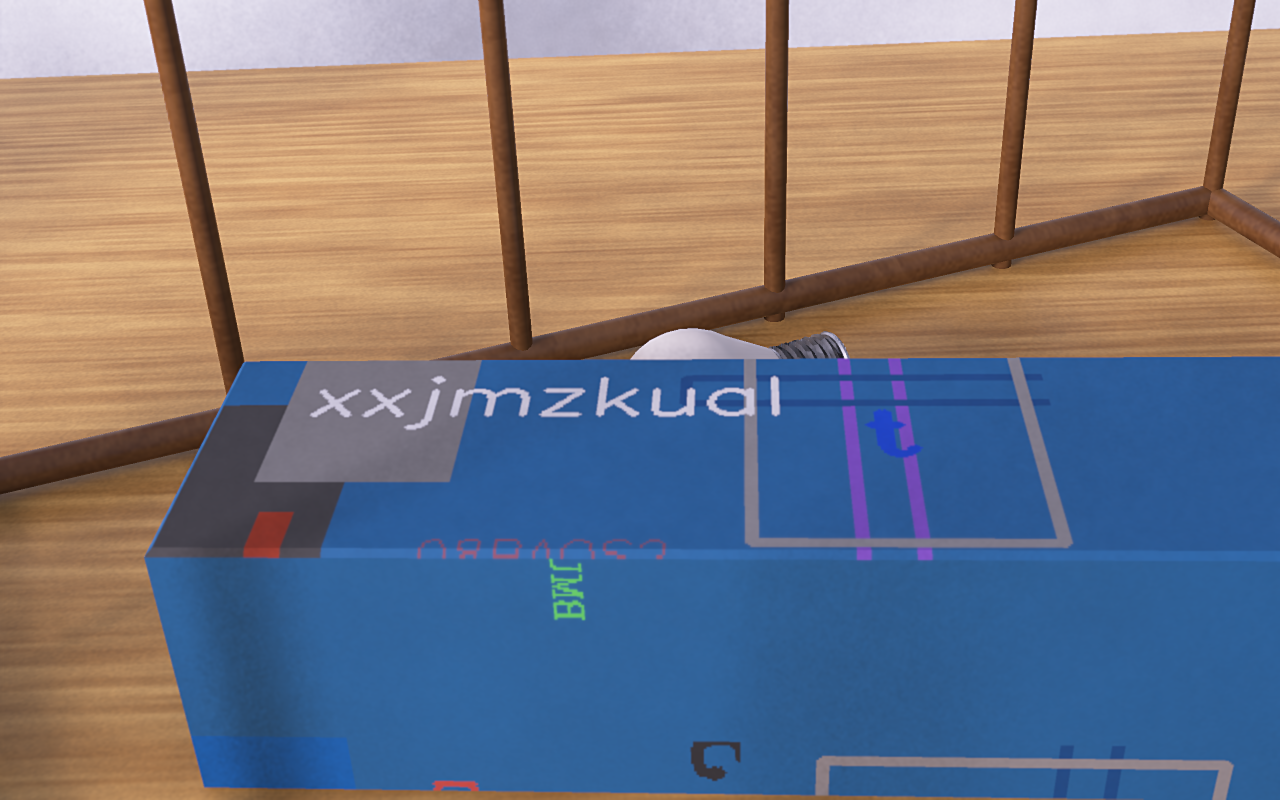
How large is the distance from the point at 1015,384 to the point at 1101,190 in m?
0.153

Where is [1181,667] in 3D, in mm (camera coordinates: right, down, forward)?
(63, 31, 183)

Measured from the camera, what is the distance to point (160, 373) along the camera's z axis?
29.2 cm

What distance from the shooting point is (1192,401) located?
0.200m

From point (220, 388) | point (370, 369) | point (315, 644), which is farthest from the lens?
point (220, 388)

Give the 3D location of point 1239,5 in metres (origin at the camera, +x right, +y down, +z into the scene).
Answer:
(0.116, -0.076, 0.305)

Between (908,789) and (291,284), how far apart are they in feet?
0.581

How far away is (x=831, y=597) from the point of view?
7.09 inches

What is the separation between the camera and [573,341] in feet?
0.933

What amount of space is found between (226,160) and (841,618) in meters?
0.242

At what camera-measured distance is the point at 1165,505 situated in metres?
0.182

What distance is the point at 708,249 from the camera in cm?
32.6

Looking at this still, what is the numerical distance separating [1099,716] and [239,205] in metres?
0.234

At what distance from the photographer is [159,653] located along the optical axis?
0.226 metres

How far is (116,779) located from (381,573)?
0.177 feet

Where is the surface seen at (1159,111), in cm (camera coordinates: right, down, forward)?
(12.5, -6.9, 37.8)

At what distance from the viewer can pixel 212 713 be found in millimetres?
195

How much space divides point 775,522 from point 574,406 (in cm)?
3.6

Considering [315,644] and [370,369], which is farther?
[370,369]

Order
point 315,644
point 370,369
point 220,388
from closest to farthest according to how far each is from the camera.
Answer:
point 315,644 → point 370,369 → point 220,388

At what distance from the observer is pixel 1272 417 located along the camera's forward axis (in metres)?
0.197

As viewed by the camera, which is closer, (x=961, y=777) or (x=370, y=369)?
(x=961, y=777)
